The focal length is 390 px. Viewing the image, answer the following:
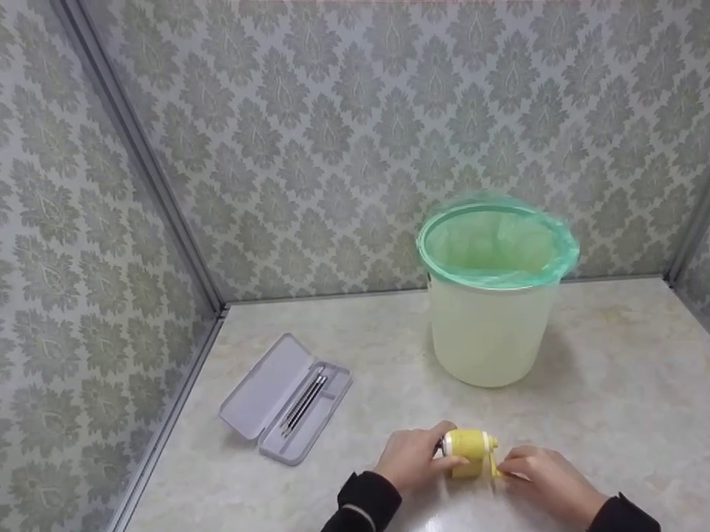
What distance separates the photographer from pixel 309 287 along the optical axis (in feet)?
3.427

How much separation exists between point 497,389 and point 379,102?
591mm

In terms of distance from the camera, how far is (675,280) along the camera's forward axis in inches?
35.60

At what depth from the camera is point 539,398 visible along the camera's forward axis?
69.6 centimetres

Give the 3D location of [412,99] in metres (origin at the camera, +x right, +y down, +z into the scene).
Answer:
(0.109, -0.313, 0.726)

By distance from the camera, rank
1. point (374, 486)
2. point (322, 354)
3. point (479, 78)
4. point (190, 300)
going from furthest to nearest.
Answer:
point (190, 300) > point (322, 354) > point (479, 78) > point (374, 486)

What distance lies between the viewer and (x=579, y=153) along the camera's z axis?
0.759 meters

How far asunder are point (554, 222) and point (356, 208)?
16.77 inches

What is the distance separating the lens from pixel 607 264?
93.1 centimetres

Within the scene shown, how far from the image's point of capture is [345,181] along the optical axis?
2.780 ft

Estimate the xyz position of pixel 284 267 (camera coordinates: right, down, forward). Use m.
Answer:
(-0.173, 0.003, 1.011)

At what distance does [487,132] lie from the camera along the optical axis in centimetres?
74.6

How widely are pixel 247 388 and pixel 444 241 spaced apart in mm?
456

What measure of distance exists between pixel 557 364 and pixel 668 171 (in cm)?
49.0

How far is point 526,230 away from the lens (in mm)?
690

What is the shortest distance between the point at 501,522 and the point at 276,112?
79.5 centimetres

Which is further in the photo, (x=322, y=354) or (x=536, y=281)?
(x=322, y=354)

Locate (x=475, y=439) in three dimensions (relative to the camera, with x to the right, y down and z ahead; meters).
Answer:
(0.184, 0.267, 0.579)

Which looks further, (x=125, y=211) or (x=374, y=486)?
(x=125, y=211)

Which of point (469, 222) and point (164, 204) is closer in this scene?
point (469, 222)

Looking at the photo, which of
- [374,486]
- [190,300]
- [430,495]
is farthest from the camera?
[190,300]

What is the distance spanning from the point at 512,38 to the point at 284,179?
20.26 inches

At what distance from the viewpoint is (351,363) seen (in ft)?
2.730
